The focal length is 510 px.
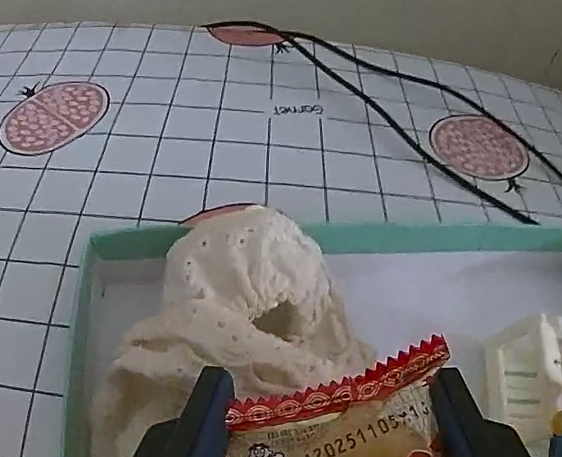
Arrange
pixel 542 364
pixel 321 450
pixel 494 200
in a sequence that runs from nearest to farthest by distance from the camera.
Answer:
1. pixel 321 450
2. pixel 542 364
3. pixel 494 200

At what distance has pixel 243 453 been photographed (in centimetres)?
11.2

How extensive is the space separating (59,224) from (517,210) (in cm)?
23.3

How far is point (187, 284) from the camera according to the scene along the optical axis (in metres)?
0.154

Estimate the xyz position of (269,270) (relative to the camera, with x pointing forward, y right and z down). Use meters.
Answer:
(0.158, -0.004, 0.013)

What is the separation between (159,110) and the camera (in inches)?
10.84

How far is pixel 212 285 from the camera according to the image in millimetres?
155

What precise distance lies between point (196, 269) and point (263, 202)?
0.086 m

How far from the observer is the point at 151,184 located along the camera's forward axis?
0.238 m

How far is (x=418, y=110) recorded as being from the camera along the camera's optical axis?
306 mm

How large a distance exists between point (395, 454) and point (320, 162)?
180mm

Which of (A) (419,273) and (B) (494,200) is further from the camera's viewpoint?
(B) (494,200)

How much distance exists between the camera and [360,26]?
0.421m

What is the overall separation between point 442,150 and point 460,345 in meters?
0.131

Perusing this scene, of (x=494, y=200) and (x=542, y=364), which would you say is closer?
(x=542, y=364)

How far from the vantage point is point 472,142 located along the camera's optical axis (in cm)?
29.1

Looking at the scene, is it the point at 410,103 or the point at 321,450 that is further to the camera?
the point at 410,103

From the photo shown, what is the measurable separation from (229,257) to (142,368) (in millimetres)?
44

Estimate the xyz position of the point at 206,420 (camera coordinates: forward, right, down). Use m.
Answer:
(0.096, -0.016, 0.038)

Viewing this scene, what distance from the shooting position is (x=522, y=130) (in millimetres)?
310

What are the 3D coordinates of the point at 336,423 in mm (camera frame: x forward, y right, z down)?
(109, 12, 45)

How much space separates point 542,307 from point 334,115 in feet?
0.522

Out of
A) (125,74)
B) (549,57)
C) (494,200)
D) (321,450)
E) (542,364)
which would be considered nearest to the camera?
(321,450)
